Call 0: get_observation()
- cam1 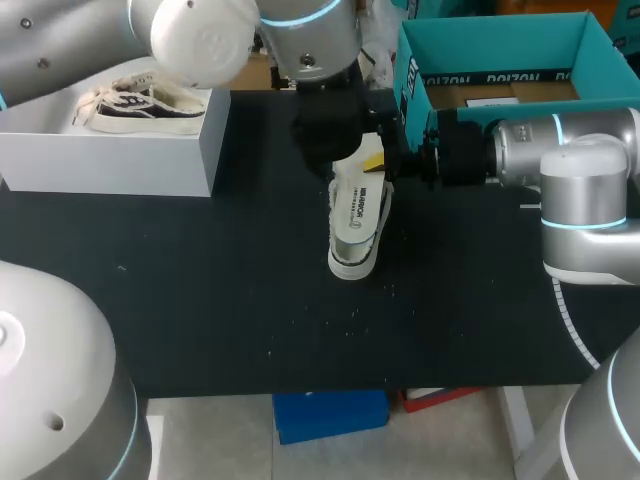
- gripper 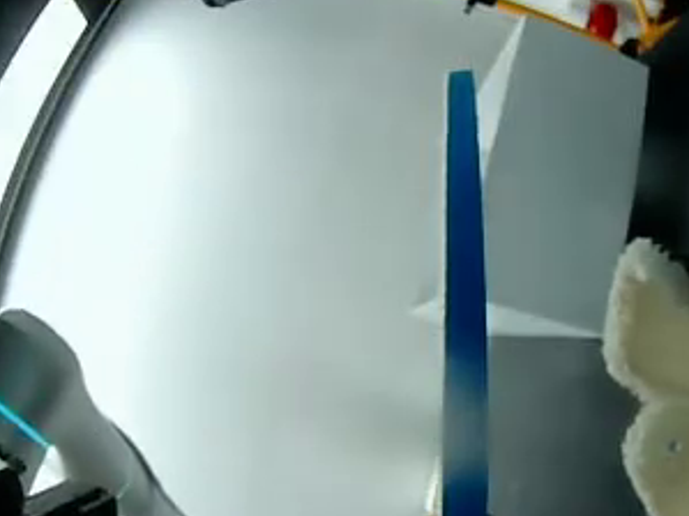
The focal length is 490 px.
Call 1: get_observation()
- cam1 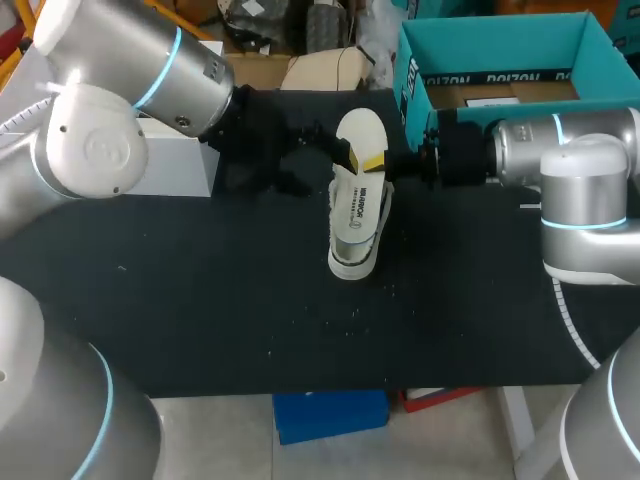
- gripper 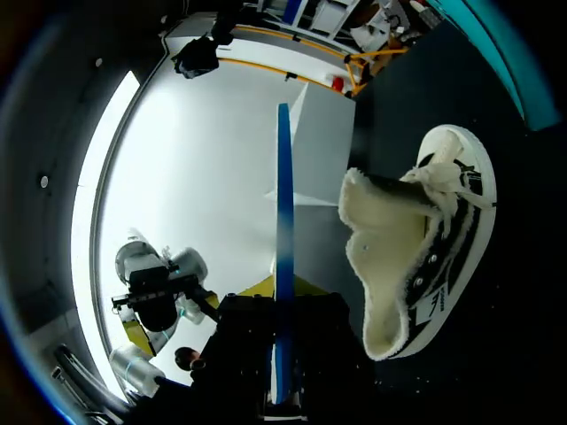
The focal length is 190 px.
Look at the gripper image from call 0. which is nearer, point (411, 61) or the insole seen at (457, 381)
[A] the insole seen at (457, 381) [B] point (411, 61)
[A]
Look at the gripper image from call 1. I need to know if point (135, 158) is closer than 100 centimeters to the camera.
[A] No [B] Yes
[A]
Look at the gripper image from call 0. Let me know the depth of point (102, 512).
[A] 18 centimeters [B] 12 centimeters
[A]
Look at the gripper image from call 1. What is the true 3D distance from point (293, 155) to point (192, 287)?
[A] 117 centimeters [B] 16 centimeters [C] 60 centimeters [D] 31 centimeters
[D]
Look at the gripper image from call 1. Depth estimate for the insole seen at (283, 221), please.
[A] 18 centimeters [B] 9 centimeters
[B]
